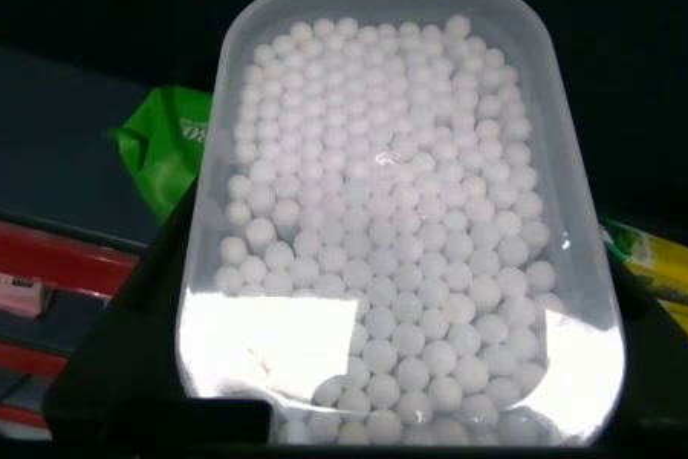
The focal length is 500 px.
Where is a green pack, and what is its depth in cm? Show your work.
Position in the image: (162, 135)
Edges: (134, 182), (199, 92)
Size in pixels = sqrt((199 - 134)**2 + (182 - 92)**2) = 111 px
Actual size ~ 6.1 cm
Depth = focal length * actual size / size in pixels = 500 * 6.1 / 111 = 27.5 cm
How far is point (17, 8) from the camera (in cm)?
41.8
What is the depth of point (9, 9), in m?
0.416
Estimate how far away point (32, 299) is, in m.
0.672
